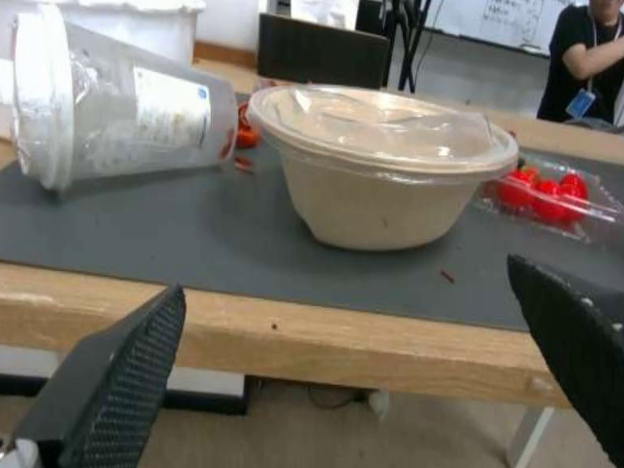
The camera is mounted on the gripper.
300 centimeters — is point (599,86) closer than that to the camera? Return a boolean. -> true
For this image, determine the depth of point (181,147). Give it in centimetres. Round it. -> approximately 31 centimeters
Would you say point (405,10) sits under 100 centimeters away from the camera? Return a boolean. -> false
